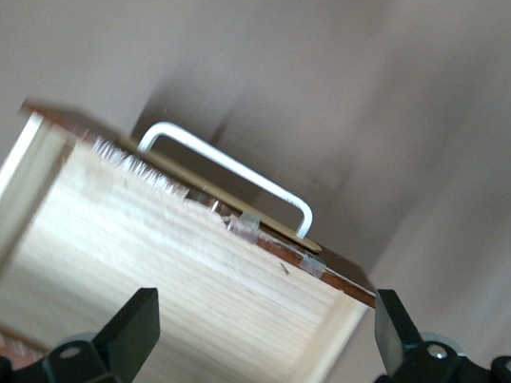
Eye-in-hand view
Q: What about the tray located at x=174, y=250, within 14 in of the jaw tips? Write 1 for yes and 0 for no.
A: 1
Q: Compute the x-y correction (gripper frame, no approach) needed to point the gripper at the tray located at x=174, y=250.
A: 4.1 in left, then 1.8 in down
